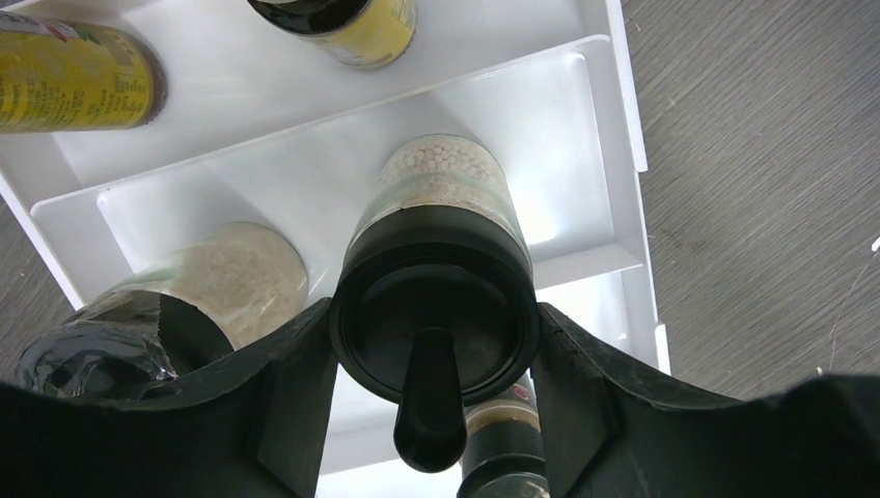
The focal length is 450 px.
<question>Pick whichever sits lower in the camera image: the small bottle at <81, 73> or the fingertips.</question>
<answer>The fingertips</answer>
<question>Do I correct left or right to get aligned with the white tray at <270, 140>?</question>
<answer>Left</answer>
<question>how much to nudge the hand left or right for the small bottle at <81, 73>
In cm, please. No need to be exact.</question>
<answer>Left by 13 centimetres</answer>
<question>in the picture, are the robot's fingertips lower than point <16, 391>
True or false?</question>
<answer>False</answer>
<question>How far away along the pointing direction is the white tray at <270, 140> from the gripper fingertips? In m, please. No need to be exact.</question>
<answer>0.10 metres</answer>
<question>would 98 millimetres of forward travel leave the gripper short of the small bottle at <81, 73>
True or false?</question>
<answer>False</answer>
